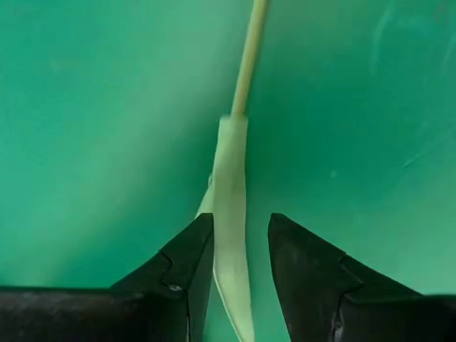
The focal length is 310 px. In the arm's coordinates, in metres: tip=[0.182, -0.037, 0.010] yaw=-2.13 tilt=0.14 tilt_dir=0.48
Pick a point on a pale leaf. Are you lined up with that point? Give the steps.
Pale leaf: at (229, 218)
Spot straight below the gripper: (233, 207)
Gap right in the image ≈ -0.001 m
Gap up in the image ≈ -0.006 m
Image right, in the arm's axes = (cos(yaw), sin(yaw)) = (cos(-2.13), sin(-2.13)) = (-0.531, -0.848)
Image up, in the arm's axes = (-sin(yaw), cos(yaw)) = (0.848, -0.531)
Move = gap right · image right + gap up · image up = -0.001 · (-0.531, -0.848) + (-0.006) · (0.848, -0.531) = (-0.005, 0.004) m
New position = tip + move = (0.182, -0.037) + (-0.005, 0.004) = (0.177, -0.033) m
Length of the move = √((-0.005)² + 0.004²) = 0.006 m
Lined up (within 0.02 m)? 0.006 < 0.02, so yes
